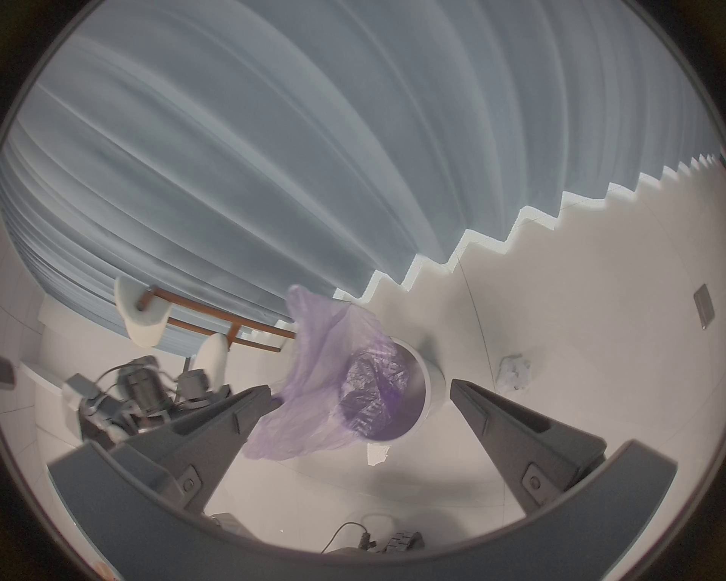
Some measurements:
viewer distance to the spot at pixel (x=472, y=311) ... 522 mm
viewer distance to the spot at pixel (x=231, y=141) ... 268 mm
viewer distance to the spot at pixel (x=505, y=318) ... 453 mm
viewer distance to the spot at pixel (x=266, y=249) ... 631 mm
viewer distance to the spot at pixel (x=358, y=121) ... 259 mm
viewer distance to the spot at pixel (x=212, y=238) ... 504 mm
